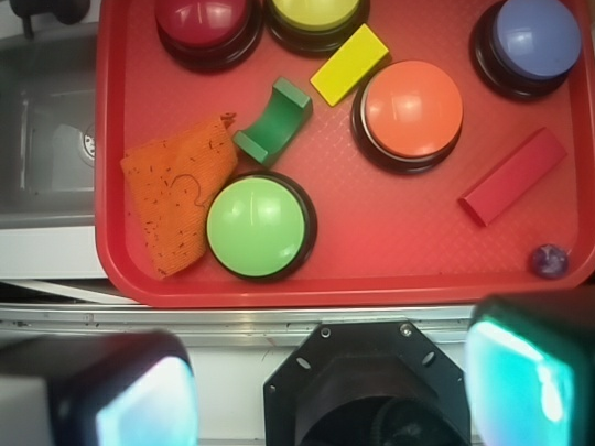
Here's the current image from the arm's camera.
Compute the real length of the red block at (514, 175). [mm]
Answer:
95
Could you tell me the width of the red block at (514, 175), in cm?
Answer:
3.1
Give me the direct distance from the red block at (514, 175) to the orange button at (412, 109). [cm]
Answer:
9.8
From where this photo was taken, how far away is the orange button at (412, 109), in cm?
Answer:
26.1
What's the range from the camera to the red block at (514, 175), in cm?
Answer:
28.2
